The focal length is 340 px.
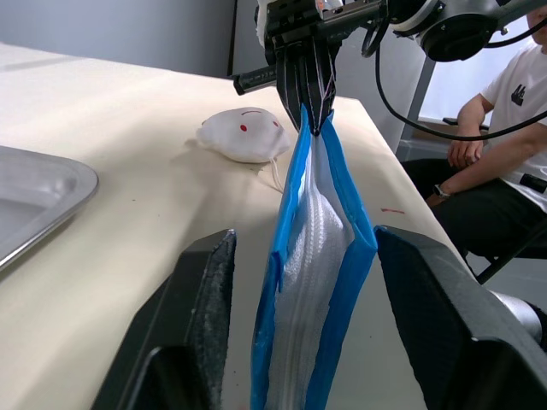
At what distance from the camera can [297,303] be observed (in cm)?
9.3

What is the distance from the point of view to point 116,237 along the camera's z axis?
7.92 inches

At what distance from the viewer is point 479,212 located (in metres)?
0.939

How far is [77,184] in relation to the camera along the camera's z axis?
21.7 cm

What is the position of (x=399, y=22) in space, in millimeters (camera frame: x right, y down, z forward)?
(111, -162, 297)

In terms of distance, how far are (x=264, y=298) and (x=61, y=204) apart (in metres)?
0.162

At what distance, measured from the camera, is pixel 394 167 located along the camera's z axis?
1.193ft

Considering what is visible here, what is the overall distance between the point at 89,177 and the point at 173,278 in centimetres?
18.7

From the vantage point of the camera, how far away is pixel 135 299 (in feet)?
0.526

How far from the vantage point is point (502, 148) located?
0.956 meters

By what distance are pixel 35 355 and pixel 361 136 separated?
419 millimetres

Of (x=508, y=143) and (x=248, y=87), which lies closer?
(x=248, y=87)

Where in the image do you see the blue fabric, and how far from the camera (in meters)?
[313,281], 0.094 meters

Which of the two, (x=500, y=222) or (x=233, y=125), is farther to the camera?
(x=500, y=222)

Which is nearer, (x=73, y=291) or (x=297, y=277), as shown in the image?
(x=297, y=277)

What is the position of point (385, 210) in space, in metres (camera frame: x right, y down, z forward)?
(0.092, 0.005, 0.280)

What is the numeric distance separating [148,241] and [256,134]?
158 mm

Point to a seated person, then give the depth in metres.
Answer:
[504,145], 0.952 metres

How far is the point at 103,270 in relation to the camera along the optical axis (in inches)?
6.92
